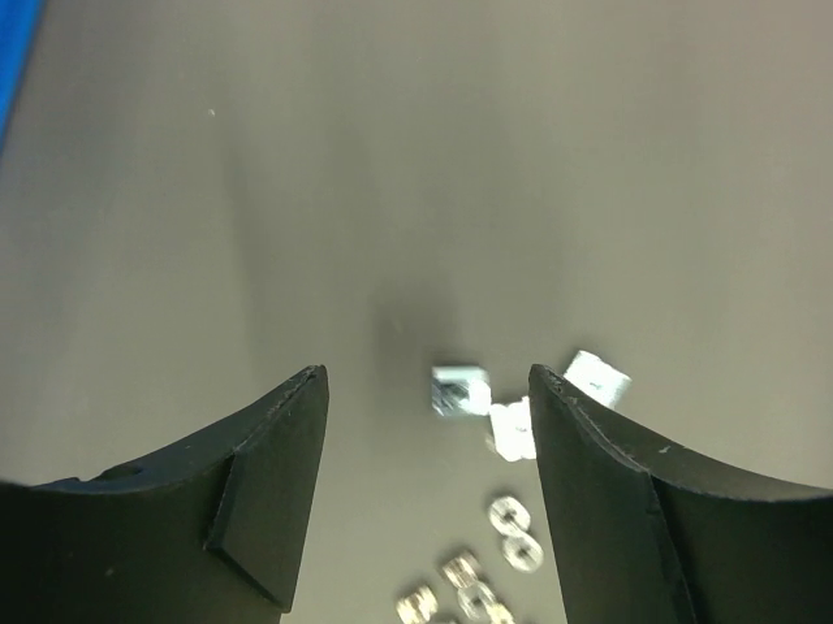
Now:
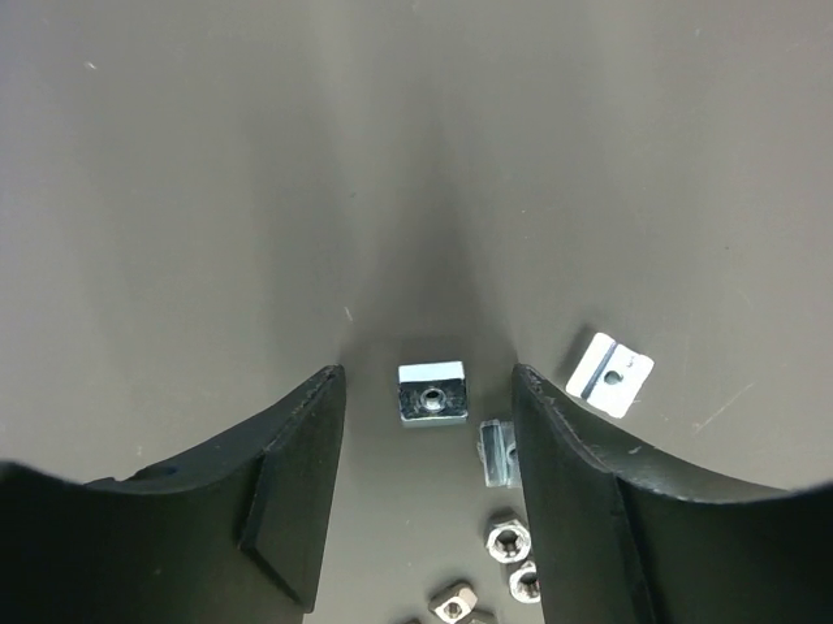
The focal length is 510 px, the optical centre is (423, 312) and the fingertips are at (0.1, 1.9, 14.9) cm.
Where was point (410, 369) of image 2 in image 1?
[442, 370]
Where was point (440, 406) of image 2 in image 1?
[465, 401]
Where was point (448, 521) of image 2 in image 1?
[452, 499]
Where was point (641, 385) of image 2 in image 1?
[617, 395]
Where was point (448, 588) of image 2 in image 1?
[455, 557]
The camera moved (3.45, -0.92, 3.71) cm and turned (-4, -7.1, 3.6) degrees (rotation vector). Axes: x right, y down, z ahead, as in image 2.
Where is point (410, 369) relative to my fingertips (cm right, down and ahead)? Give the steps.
Match in image 1: (442, 370)
Lens distortion: small
Corrected for the turn = (442, 370) rotated by (4, 7.1, -3.6) degrees = (508, 331)
Disparity in x = 508 − 410 = 98 px
Pixels from centre = 508 − 423 = 85 px
Depth = (focal length × move right − pixels from centre × move ahead) ÷ disparity = (510 × 3.45 − 85 × 3.71) ÷ 98 = (1759.5 − 315.35) ÷ 98 = 1444.15 ÷ 98 = 14.7 cm
Right of the camera = (x − centre x) × depth ÷ focal length = (410 − 423) × 14.7 ÷ 510 = -0.4 cm
Down from the camera = (y − centre y) × depth ÷ focal length = (369 − 312) × 14.7 ÷ 510 = 1.6 cm
From the fingertips = (right, down, depth) − fingertips = (-0.4, 1.6, 14.7) − (0.1, 1.9, 14.9) = (-0.5, -0.3, -0.2) cm
Would the fingertips close on that exact spot? yes
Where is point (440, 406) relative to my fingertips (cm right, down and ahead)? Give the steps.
Match in image 1: (465, 401)
Lens distortion: small
Corrected for the turn = (465, 401) rotated by (4, 7.1, -3.6) degrees = (533, 361)
Disparity in x = 533 − 440 = 93 px
Pixels from centre = 533 − 423 = 110 px
Depth = (focal length × move right − pixels from centre × move ahead) ÷ disparity = (510 × 3.45 − 110 × 3.71) ÷ 93 = (1759.5 − 408.1) ÷ 93 = 1351.4 ÷ 93 = 14.5 cm
Right of the camera = (x − centre x) × depth ÷ focal length = (440 − 423) × 14.5 ÷ 510 = 0.5 cm
Down from the camera = (y − centre y) × depth ÷ focal length = (406 − 312) × 14.5 ÷ 510 = 2.7 cm
From the fingertips = (right, down, depth) − fingertips = (0.5, 2.7, 14.5) − (0.1, 1.9, 14.9) = (0.4, 0.8, -0.4) cm
Would the fingertips close on that exact spot? yes
